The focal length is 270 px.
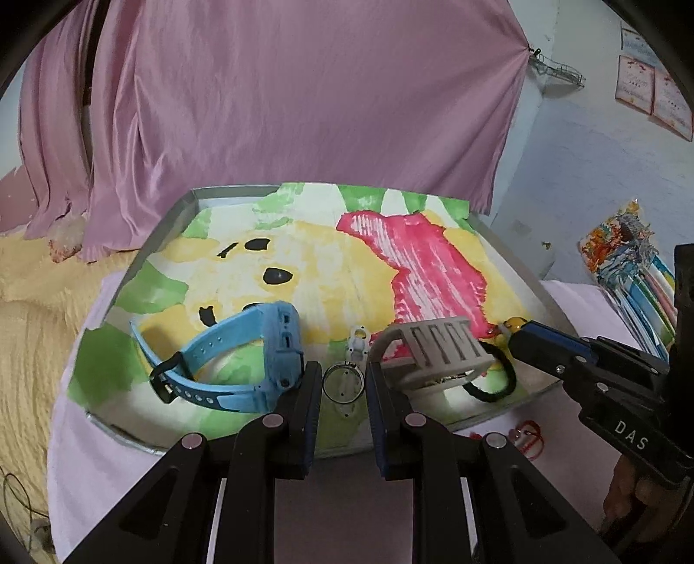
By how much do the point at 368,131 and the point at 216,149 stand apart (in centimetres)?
47.7

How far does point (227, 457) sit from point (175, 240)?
20.3 centimetres

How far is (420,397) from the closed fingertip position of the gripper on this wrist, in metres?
0.050

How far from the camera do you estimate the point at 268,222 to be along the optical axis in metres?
0.246

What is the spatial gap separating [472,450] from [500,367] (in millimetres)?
132

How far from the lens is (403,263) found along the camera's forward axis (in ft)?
0.801

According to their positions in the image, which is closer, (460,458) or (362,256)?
(460,458)

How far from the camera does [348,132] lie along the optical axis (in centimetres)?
72.7

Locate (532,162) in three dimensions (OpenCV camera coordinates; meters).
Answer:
(0.905, -0.664, 0.899)

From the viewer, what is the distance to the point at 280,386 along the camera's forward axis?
0.337 ft

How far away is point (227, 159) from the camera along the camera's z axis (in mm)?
655

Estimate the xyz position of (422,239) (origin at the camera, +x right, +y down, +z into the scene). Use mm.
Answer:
(86, -68, 274)

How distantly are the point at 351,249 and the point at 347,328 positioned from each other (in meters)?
0.096

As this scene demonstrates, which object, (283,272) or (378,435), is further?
(283,272)

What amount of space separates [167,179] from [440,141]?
2.911 feet

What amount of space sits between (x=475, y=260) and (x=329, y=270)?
173 mm

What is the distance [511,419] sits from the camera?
0.472 ft

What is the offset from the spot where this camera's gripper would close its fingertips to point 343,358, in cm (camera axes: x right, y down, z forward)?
(0.1, -0.1, 2.7)

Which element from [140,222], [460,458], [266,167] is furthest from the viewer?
[266,167]

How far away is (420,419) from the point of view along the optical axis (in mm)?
76

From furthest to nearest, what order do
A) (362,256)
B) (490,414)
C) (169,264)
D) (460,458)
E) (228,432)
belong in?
(362,256), (169,264), (490,414), (228,432), (460,458)

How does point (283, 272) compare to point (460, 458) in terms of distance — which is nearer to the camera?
point (460, 458)

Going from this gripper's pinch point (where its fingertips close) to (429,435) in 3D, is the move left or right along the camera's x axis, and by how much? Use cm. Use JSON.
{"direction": "right", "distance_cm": 2.6}

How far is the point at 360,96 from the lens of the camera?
650 millimetres

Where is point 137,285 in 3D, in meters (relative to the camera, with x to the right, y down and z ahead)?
(-0.137, -0.011, 0.139)

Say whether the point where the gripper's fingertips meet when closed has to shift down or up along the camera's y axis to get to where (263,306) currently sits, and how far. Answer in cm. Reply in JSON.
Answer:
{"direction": "up", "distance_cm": 3.3}

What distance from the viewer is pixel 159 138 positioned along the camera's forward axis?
510 mm
